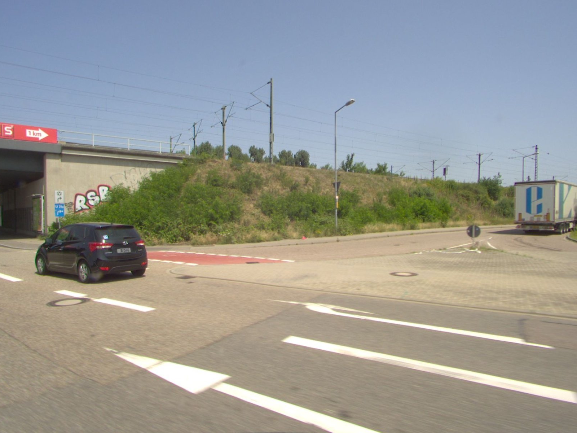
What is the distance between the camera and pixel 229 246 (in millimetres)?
19865

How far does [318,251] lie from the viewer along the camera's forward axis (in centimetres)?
1738

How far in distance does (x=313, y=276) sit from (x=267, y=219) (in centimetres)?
1459

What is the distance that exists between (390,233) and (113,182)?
2213 cm

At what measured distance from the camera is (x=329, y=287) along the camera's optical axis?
8.68 meters

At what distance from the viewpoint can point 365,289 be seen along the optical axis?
835cm

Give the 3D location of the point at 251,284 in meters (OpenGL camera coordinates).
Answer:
(-0.96, -1.71, -9.17)

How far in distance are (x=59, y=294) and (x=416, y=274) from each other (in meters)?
9.37

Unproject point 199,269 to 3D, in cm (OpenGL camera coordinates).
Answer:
(-306, -172, -1198)

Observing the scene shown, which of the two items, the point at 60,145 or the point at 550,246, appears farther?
the point at 60,145

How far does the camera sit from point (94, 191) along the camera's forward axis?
27038 millimetres

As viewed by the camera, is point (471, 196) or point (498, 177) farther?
point (498, 177)

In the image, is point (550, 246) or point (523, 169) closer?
point (550, 246)

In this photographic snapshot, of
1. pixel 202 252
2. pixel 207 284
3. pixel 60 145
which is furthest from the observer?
pixel 60 145

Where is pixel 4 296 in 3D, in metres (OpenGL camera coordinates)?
(-6.38, -1.71, -7.66)

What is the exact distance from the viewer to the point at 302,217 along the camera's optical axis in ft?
88.0

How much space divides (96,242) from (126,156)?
69.8 ft

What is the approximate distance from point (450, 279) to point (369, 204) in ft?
90.5

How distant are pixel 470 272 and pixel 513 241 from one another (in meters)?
15.0

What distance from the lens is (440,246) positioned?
1962 centimetres

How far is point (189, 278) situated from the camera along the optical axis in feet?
33.8

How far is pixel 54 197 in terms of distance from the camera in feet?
81.5

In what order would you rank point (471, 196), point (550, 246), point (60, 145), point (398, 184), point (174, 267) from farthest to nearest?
point (471, 196)
point (398, 184)
point (60, 145)
point (550, 246)
point (174, 267)
